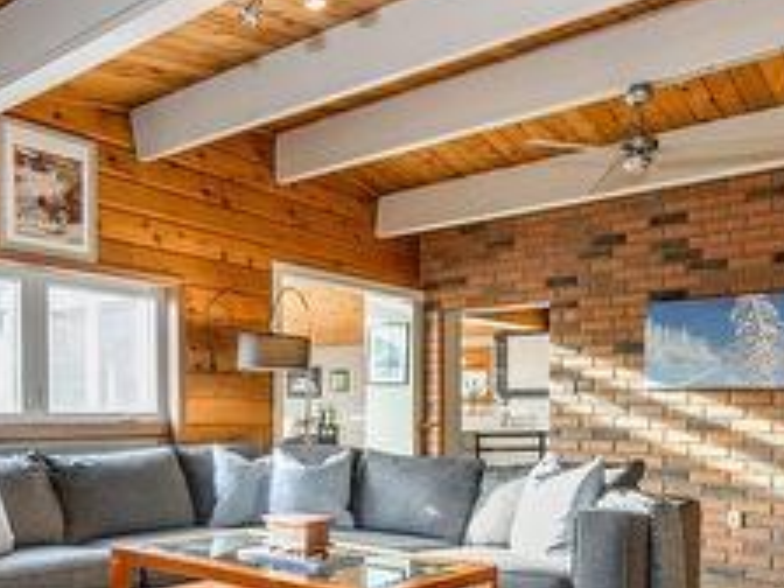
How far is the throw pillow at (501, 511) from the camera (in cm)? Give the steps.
Endpoints: (513, 476), (489, 547)
True size ≈ 33.9 cm
Size in the image = √((513 - 489)² + (547 - 476)²) = 75 px
Focal length ≈ 850 px
Distance = focal length × true size / size in the image = 850 × 33.9 / 75 = 384.2 cm
